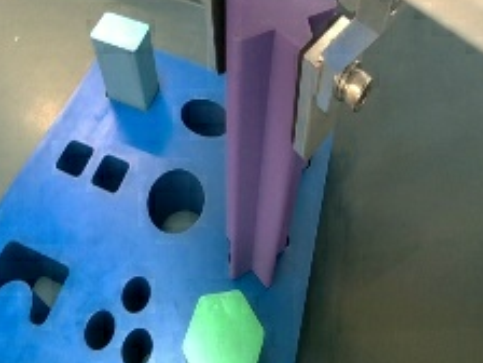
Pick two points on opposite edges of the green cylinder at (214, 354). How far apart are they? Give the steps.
True span ≈ 3.7 cm
Opposite edges: (184, 354), (259, 354)
Apparent span = 259 − 184 = 75 px
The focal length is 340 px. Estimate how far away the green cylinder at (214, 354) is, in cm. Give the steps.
Depth = focal length × true span ÷ apparent span = 340 × 3.7 ÷ 75 = 16.8 cm
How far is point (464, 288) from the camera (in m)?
0.187
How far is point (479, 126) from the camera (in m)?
0.228
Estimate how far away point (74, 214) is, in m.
0.247
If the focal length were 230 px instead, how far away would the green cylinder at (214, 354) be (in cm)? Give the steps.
Depth = focal length × true span ÷ apparent span = 230 × 3.7 ÷ 75 = 11.3 cm
